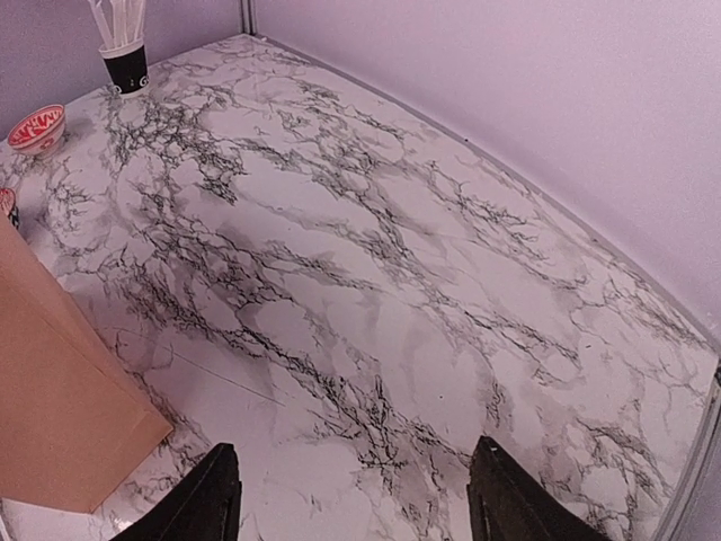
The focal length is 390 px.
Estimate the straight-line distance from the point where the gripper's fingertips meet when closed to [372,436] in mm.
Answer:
206

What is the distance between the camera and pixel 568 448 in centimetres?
27.6

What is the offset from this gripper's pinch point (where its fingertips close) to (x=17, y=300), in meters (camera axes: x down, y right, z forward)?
(-0.039, -0.137, 0.024)

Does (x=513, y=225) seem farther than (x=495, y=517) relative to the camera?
Yes

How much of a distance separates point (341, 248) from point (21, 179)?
0.543 metres

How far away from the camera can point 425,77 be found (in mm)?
558

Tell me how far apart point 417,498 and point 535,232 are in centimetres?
32.7

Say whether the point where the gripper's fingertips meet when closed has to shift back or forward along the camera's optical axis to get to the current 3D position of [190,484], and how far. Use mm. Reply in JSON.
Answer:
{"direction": "back", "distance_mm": 22}

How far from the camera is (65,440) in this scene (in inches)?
6.67

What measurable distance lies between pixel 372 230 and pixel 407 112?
273mm

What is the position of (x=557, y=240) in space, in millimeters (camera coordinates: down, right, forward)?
(-33, 249, 425)

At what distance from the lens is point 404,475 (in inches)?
10.44

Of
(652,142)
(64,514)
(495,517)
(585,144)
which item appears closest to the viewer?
(495,517)

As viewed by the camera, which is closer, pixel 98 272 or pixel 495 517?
pixel 495 517

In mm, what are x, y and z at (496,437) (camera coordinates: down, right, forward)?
(139, 119, 284)

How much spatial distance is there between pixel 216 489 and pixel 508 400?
28.9 cm

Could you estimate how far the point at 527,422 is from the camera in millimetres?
291

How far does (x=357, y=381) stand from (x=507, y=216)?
273 mm

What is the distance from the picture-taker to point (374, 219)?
0.426 metres

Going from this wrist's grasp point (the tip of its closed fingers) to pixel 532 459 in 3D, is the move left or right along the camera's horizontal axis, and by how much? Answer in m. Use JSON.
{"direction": "right", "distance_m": 0.149}

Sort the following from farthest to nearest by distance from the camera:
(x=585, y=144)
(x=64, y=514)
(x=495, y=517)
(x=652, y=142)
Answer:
1. (x=585, y=144)
2. (x=652, y=142)
3. (x=64, y=514)
4. (x=495, y=517)

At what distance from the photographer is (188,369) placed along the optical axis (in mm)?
308

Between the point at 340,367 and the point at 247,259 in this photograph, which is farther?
the point at 247,259

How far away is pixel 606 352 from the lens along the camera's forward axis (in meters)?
0.334

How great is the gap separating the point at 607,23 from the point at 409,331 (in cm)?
40.4

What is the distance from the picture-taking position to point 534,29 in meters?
0.380

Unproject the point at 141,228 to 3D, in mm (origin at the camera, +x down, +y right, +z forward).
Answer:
(-46, -243, 404)
